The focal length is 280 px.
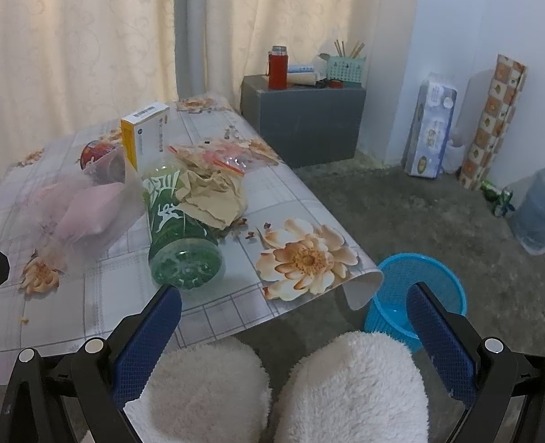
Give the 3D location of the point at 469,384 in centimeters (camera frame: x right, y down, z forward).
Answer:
(5.3, 4.6, 5.2)

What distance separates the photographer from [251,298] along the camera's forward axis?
0.256m

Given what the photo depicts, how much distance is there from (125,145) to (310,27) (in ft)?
4.006

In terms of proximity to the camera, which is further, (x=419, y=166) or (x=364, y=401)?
(x=419, y=166)

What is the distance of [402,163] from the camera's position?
1365 millimetres

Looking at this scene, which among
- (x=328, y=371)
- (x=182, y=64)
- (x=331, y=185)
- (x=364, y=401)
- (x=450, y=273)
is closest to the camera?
(x=364, y=401)

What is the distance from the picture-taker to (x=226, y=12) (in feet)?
2.849

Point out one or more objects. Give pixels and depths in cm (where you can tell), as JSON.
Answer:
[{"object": "blue mesh wastebasket", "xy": [394, 292]}, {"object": "green plastic bottle", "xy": [179, 231], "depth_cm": 23.5}]

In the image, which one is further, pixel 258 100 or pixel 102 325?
pixel 258 100

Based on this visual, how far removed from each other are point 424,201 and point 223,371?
1.208m

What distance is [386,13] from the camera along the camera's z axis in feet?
3.158

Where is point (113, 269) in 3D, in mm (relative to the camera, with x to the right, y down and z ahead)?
(-182, 56, 275)

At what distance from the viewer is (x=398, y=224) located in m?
1.010

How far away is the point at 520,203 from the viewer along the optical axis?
990 millimetres

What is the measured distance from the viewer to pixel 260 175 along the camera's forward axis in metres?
0.405

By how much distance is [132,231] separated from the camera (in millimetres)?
321

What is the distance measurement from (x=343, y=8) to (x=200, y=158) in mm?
1321

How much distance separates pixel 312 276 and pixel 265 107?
938 mm
